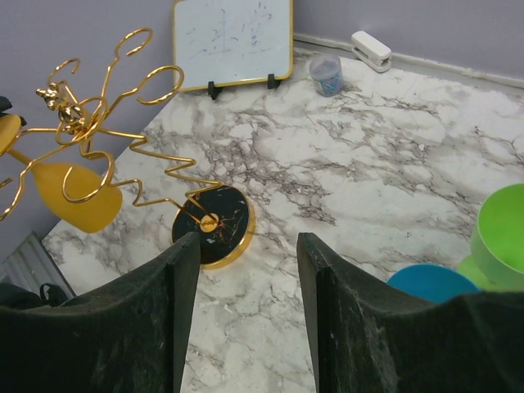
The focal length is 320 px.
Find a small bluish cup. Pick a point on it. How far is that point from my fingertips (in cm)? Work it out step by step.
Where the fingertips would meet: at (248, 237), depth ~ 14.9 cm
Small bluish cup: at (324, 67), depth ~ 59.7 cm
Forward = object depth - fingertip depth = 59.7 - 14.9 = 44.8 cm
Right of the fingertips ~ 12.0 cm
Down from the fingertips ~ -26.1 cm
Straight-line distance = sqrt(forward**2 + right**2 + down**2) = sqrt(44.8**2 + 12.0**2 + (-26.1)**2) = 53.2 cm
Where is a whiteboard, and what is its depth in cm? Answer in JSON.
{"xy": [230, 42], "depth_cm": 70.2}
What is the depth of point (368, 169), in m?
0.520
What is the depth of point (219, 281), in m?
0.517
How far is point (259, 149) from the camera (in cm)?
62.2
